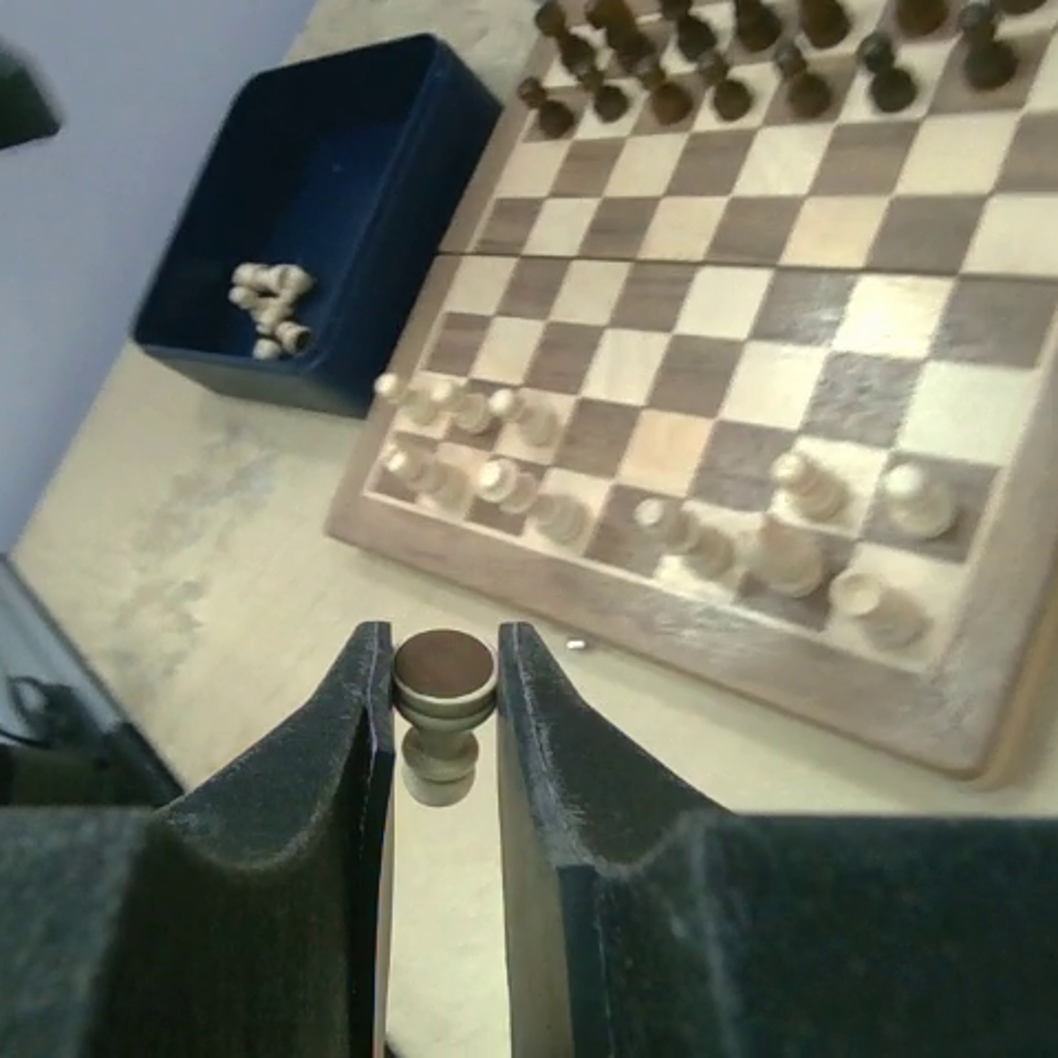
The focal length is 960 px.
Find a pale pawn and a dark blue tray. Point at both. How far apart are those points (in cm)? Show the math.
Pale pawn: pixel (865, 600), depth ≈ 27.4 cm
Dark blue tray: pixel (353, 137), depth ≈ 57.3 cm
Gap across the image ≈ 31.6 cm
Depth gap = 57.3 - 27.4 = 29.9 cm
Distance = sqrt(gap across the image^2 + depth gap^2) = sqrt(31.6^2 + 29.9^2) = 43.5 cm
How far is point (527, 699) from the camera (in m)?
0.108
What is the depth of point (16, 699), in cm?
60.0
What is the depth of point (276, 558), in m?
0.496
